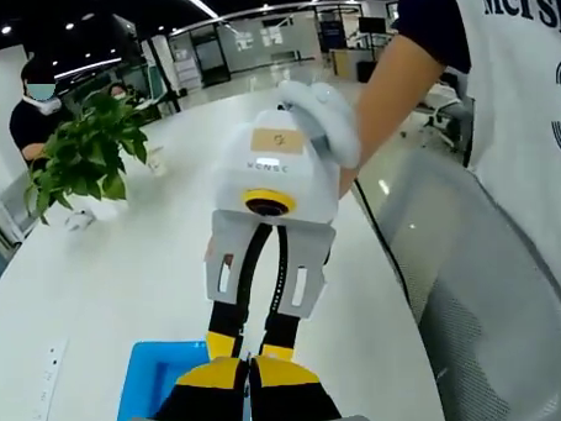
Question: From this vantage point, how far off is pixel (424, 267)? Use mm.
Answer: 341

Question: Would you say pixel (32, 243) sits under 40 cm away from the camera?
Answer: no

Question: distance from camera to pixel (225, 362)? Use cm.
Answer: 9.5

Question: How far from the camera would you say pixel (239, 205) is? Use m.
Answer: 0.137

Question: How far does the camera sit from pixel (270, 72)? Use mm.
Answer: 5548

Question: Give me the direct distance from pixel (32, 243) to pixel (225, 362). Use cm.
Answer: 102.8

